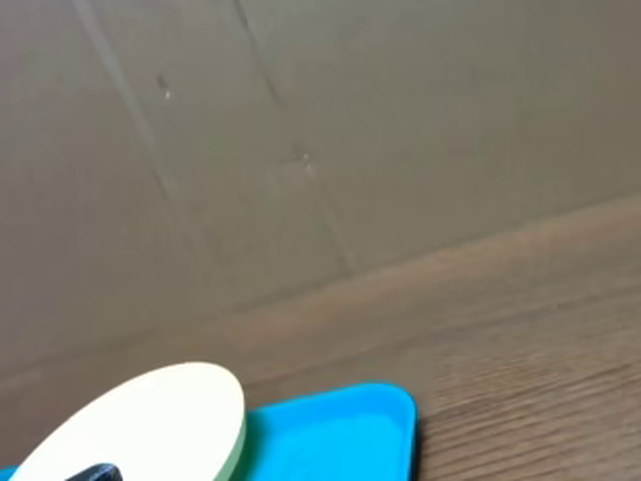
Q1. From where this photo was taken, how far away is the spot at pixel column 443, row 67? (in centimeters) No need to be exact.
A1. It's about 55 cm away.

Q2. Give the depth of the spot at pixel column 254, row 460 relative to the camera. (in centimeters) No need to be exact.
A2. It's 43 cm away.

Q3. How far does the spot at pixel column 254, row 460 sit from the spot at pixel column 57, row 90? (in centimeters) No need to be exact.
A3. About 41 cm apart.

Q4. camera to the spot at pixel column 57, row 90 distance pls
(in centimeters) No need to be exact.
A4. It's 65 cm away.

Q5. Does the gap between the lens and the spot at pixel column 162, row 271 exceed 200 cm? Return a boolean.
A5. false

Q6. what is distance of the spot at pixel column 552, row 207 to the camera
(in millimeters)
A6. Its depth is about 580 mm.

